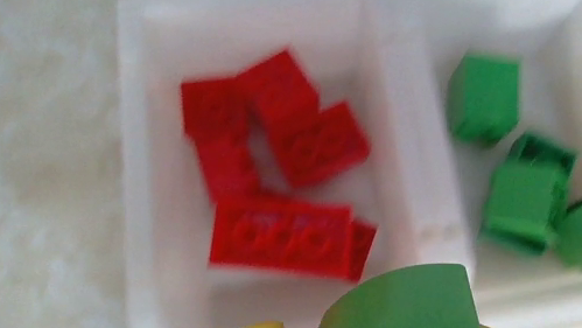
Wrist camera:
How wide should I open the fingers to get around the green brick at 482,88, in cm?
3.9 cm
What's the z-distance of the green brick at 482,88 from the camera, in cm?
24.9 cm
